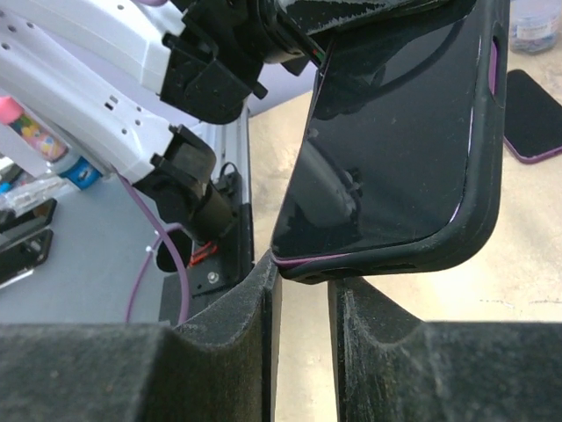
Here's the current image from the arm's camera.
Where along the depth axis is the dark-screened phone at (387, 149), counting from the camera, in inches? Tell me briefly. It's roughly 4 inches from the lens.
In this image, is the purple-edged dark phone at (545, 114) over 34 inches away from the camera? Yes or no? no
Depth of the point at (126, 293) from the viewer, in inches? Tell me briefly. That's 21 inches.
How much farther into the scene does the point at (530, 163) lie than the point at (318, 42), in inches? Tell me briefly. 8 inches farther.
